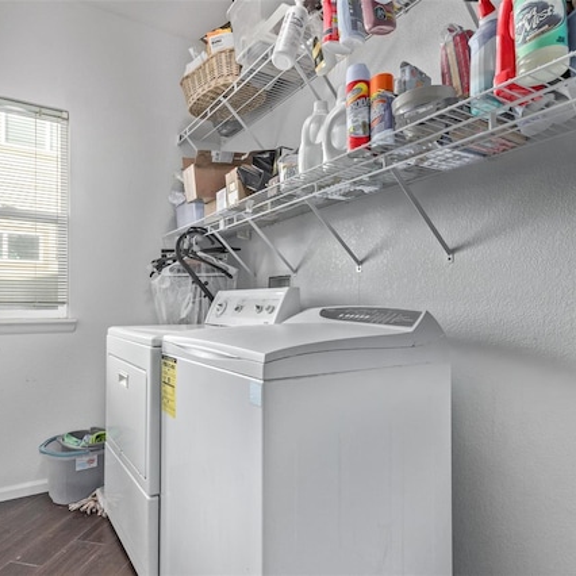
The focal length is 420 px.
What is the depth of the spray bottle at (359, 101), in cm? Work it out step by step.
Edge pixels: (358, 63), (357, 149)
True span ≈ 24.4 cm
Span in the image = √((358 − 357)² + (149 − 63)²) = 86 px
Depth = focal length × true span ÷ span in the image = 420 × 24.4 ÷ 86 = 119.2 cm
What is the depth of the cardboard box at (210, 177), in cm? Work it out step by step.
Edge pixels: (182, 161), (247, 161)
True span ≈ 35.6 cm
Span in the image = 247 − 182 = 65 px
Depth = focal length × true span ÷ span in the image = 420 × 35.6 ÷ 65 = 230.0 cm
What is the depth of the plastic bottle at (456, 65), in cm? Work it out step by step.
Edge pixels: (460, 26), (456, 94)
True span ≈ 17.3 cm
Span in the image = √((460 − 456)² + (94 − 26)²) = 68 px
Depth = focal length × true span ÷ span in the image = 420 × 17.3 ÷ 68 = 106.9 cm
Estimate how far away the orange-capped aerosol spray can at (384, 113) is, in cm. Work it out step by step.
Edge pixels: (381, 72), (382, 145)
True span ≈ 19.6 cm
Span in the image = √((382 − 381)² + (145 − 72)²) = 73 px
Depth = focal length × true span ÷ span in the image = 420 × 19.6 ÷ 73 = 112.8 cm
